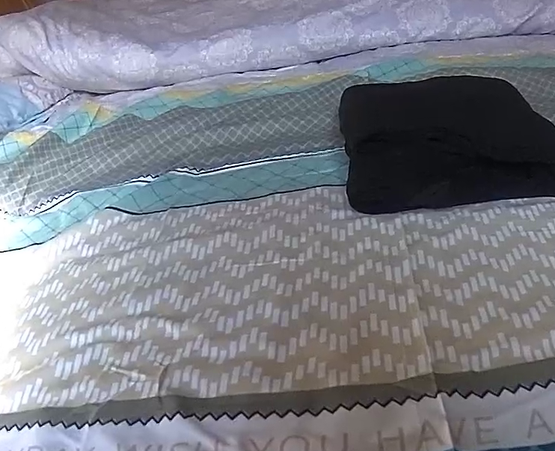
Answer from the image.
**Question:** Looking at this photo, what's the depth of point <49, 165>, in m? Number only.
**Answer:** 0.811

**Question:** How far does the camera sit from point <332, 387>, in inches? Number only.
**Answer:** 14.0

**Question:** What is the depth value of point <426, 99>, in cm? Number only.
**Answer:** 62.2

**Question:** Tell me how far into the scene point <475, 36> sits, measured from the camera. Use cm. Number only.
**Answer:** 111.3

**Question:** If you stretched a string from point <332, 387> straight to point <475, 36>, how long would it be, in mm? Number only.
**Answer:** 1000

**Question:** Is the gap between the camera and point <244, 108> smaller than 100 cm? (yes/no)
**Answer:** Yes.

